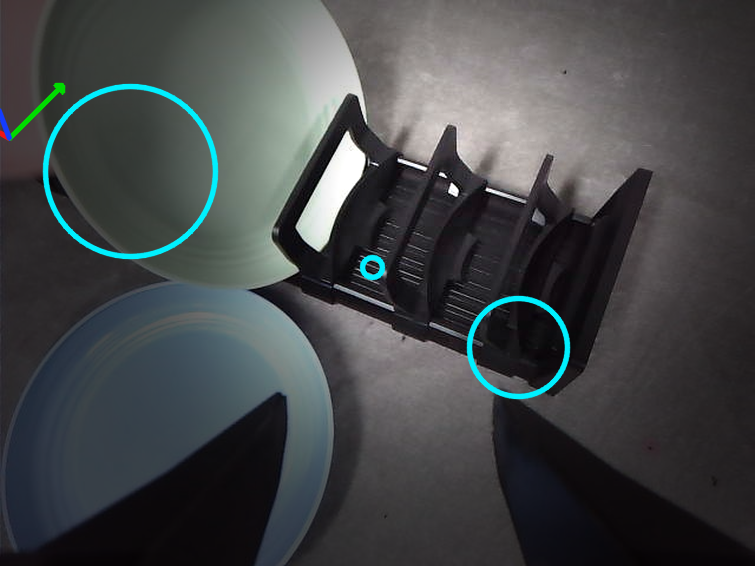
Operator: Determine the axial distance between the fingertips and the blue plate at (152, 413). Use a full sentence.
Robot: Looking down the gripper's axis, the fingertips are behind the blue plate at (152, 413) by 0.186 meters.
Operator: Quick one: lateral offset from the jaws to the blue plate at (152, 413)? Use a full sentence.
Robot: The left-right offset of the blue plate at (152, 413) with respect to the end effector is 0.151 meters to the left.
